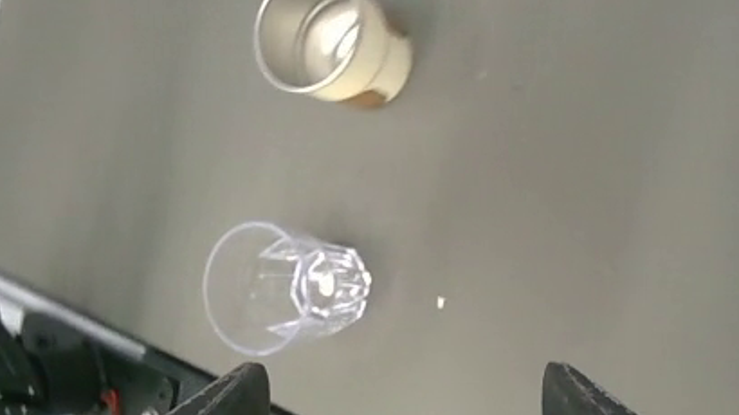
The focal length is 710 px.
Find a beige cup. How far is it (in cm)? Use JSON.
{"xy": [327, 44], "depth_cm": 49.1}
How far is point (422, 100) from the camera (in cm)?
48.8
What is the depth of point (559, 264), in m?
0.447
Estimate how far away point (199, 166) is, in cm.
57.9
